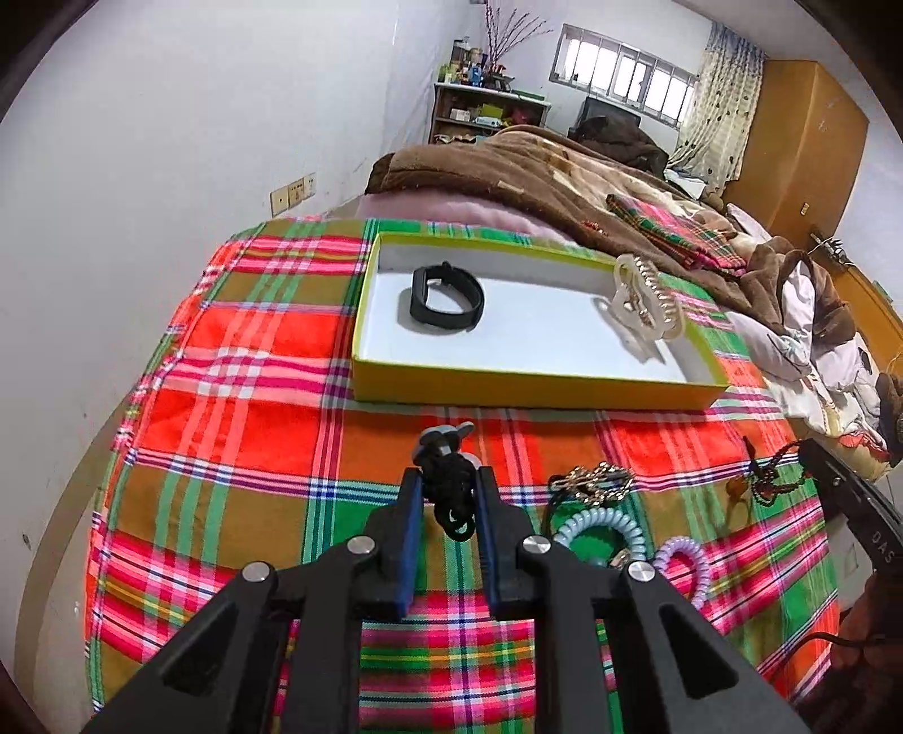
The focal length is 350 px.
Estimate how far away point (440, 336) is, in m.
0.23
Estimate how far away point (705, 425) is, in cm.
22.0
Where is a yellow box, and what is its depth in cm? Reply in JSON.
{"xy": [547, 345], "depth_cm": 24.6}
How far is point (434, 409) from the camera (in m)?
0.20
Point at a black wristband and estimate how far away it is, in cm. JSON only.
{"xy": [456, 279], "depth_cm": 26.4}
